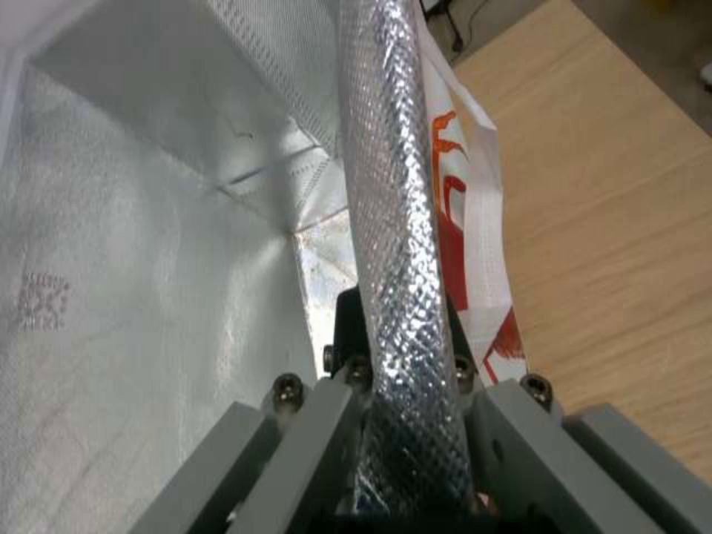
Operator: From where this photo was taken, how far away is the spot at (696,35)?
a) 1.334 m
b) 0.749 m
c) 2.377 m
d) 4.235 m
Robot: a
Operator: Out of the spot at (624,242) and the spot at (520,112), which one is the farther away?
a) the spot at (520,112)
b) the spot at (624,242)
Robot: a
Operator: What is the depth value of the spot at (686,432)?
a) 0.096 m
b) 0.155 m
c) 0.250 m
d) 0.059 m
Robot: c
